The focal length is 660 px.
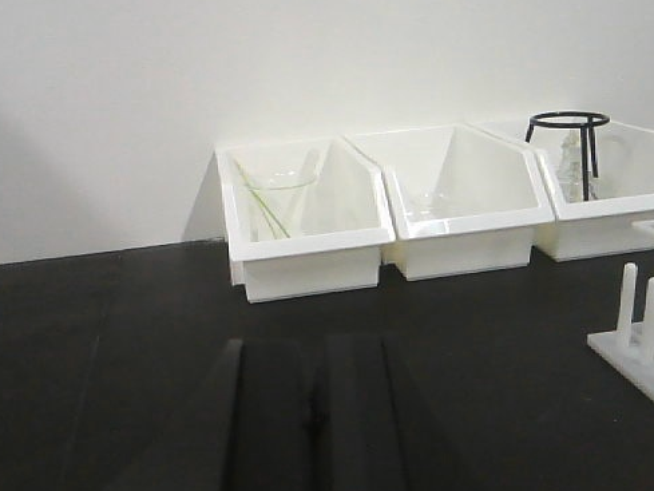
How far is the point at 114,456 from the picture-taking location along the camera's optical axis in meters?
0.429

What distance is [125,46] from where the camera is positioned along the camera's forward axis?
723 millimetres

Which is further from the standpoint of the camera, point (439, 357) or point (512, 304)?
point (512, 304)

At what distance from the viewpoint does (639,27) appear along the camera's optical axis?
84.2 centimetres

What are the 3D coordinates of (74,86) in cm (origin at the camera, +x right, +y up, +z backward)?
(-28.2, 17.8, -72.7)

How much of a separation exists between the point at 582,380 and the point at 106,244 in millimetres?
558

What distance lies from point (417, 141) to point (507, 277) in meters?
0.245

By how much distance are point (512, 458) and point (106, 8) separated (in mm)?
601

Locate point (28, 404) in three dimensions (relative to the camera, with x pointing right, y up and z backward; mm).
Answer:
(-221, -118, -491)

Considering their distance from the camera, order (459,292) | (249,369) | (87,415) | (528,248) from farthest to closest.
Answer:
1. (528,248)
2. (459,292)
3. (87,415)
4. (249,369)

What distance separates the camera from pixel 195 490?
2.92 inches

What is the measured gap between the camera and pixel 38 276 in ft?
2.410

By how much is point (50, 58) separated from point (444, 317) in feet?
1.653

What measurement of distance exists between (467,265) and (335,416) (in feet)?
1.924

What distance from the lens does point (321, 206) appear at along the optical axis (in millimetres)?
746

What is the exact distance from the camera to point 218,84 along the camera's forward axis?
759mm

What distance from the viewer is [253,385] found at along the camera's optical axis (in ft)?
0.328

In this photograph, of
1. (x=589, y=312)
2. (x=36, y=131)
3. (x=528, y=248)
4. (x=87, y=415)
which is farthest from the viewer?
(x=36, y=131)

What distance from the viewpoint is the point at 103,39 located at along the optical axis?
0.716 meters

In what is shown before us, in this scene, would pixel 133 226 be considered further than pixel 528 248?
Yes

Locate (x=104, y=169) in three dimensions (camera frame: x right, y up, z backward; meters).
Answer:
(-0.260, 0.089, -0.765)

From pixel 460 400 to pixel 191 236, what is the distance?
452mm

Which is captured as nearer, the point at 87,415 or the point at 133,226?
the point at 87,415
